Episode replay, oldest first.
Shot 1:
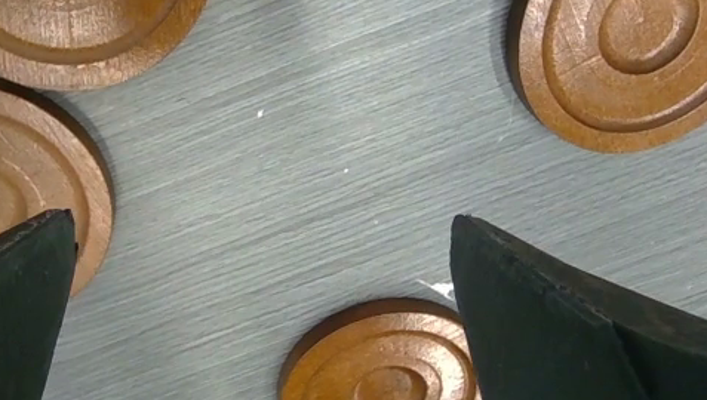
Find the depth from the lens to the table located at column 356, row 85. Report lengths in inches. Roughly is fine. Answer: 10
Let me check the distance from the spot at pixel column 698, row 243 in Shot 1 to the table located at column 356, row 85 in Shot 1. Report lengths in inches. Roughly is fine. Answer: 8
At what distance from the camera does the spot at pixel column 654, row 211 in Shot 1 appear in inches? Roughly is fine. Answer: 13
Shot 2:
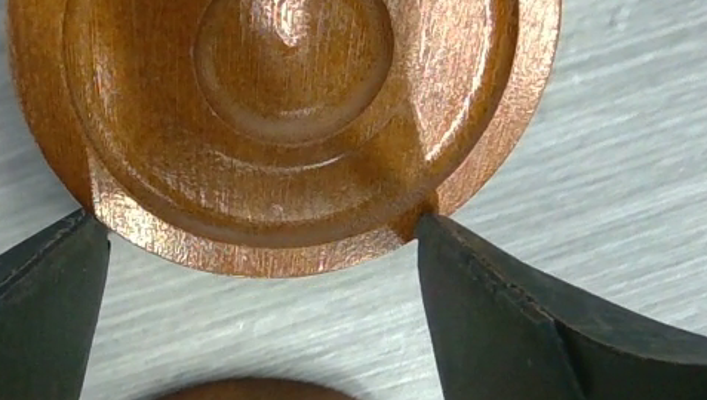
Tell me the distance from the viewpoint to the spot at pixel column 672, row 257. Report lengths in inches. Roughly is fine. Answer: 8
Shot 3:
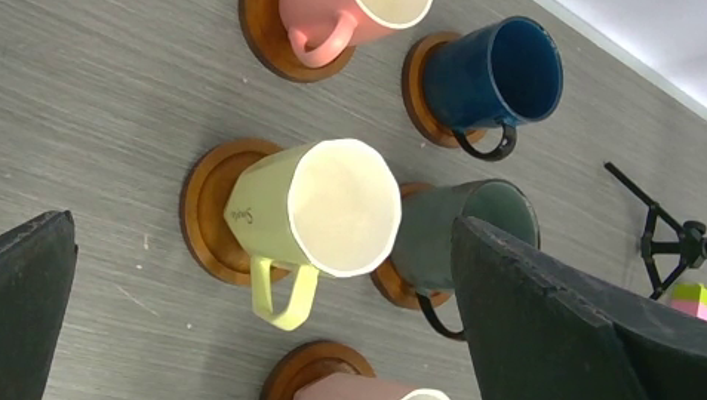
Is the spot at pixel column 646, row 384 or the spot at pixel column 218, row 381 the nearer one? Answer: spot at pixel column 646, row 384
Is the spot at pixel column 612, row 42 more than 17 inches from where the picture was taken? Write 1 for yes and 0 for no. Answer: 1
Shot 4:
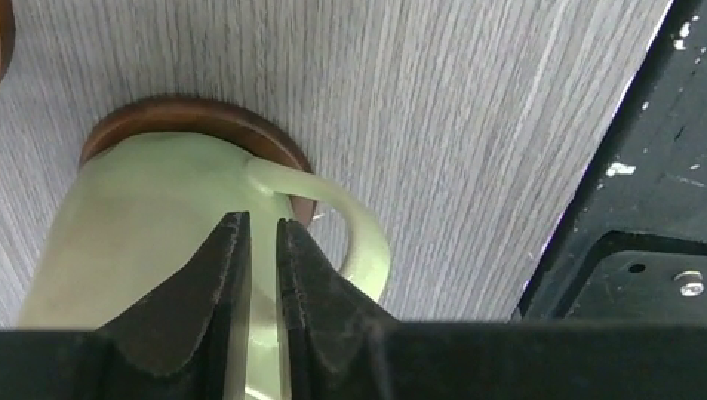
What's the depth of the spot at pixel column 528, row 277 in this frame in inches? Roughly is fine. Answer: 11
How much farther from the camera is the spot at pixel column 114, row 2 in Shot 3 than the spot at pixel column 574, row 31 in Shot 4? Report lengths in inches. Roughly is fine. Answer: 9
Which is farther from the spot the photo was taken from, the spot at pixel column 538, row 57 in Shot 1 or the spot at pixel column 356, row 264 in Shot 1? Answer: spot at pixel column 356, row 264 in Shot 1
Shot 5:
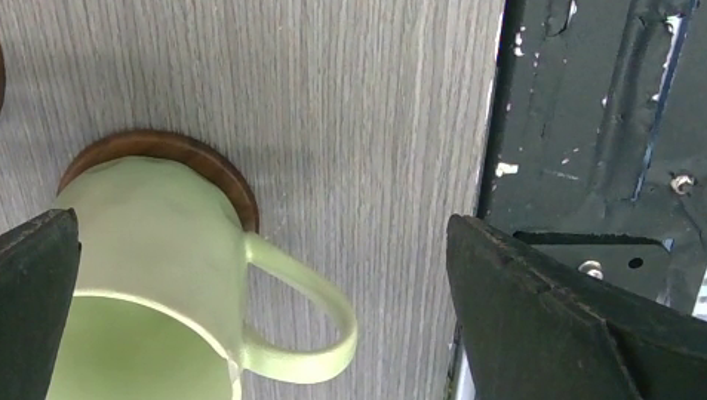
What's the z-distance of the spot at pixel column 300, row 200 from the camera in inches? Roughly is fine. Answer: 11
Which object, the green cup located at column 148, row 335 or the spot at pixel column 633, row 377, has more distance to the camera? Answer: green cup located at column 148, row 335
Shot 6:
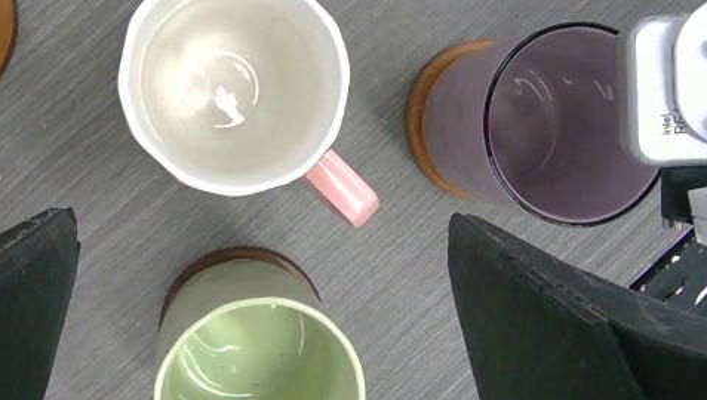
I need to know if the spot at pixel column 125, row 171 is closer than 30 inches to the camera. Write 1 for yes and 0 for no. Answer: 1
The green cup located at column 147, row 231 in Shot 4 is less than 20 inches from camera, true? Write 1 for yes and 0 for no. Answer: 1
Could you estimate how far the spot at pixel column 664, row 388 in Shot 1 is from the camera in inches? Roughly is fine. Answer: 3
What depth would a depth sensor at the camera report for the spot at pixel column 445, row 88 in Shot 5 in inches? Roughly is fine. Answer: 10
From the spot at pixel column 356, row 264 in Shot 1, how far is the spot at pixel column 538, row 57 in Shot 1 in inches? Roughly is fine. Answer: 5
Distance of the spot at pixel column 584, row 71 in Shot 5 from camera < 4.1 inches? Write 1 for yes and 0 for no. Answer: 0
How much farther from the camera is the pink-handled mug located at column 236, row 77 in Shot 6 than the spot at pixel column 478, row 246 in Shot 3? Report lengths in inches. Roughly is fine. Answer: 8
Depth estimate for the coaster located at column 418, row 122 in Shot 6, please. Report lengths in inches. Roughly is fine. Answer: 14
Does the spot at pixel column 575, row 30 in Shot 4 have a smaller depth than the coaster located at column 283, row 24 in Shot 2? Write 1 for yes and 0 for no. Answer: 0
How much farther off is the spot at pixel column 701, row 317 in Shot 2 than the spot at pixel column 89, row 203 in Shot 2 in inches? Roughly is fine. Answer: 3
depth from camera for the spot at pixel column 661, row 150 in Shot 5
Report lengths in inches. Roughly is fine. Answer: 11
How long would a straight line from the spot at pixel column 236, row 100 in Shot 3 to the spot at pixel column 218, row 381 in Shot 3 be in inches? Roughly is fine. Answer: 8
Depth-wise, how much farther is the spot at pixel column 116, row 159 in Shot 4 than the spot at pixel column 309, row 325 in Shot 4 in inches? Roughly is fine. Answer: 5
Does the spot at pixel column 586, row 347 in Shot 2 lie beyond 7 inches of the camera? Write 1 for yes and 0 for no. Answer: 0
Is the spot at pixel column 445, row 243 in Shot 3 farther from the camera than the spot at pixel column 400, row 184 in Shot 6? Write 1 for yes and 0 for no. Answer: 1
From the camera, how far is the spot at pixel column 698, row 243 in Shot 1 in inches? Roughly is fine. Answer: 13
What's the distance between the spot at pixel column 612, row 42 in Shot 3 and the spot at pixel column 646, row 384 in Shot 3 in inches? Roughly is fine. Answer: 31
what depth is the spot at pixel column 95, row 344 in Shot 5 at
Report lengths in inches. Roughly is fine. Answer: 10
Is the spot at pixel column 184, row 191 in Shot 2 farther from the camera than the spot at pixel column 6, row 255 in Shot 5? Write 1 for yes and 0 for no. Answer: 1
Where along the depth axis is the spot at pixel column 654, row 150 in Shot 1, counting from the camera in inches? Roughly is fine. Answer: 12
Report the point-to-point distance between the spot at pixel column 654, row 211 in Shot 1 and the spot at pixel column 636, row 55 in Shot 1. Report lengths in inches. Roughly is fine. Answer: 3
